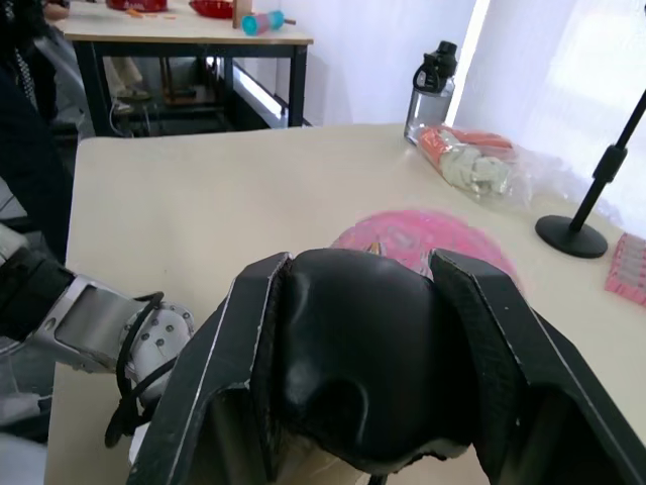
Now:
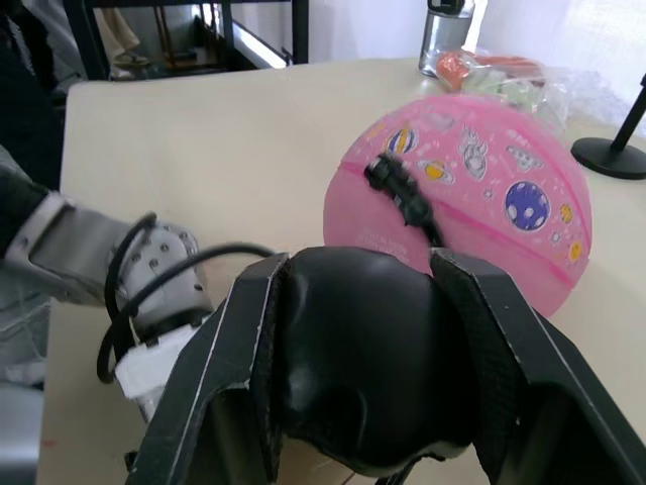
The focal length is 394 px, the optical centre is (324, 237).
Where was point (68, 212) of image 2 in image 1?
[89, 292]
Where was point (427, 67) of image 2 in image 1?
[411, 136]
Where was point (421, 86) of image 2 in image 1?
[405, 154]
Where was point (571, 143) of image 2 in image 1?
[535, 221]
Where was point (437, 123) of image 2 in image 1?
[405, 238]
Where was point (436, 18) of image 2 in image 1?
[420, 95]
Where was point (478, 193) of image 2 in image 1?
hidden
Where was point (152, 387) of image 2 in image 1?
hidden
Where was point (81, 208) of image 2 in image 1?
[100, 287]
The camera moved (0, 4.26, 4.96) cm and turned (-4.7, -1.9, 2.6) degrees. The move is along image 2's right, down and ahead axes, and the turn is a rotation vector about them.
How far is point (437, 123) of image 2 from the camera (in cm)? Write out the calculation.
Match in image 1: (405, 238)
Lens distortion: small
Without the rotation = (405, 238) rotated by (4.7, 1.9, -2.6) degrees = (418, 201)
Parallax in y = 201 - 123 = 78 px
Pixels from centre = 201 - 237 = -36 px
Depth = (focal length * move down - pixels from centre * move ahead) / parallax = (394 * 4.26 - (-36) * 4.96) / 78 = (1678.44 - (-178.56)) / 78 = 1857 / 78 = 23.8 cm
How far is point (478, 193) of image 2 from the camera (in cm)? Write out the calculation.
Match in image 1: hidden, so can't triangulate
Estimated depth: about 21.5 cm
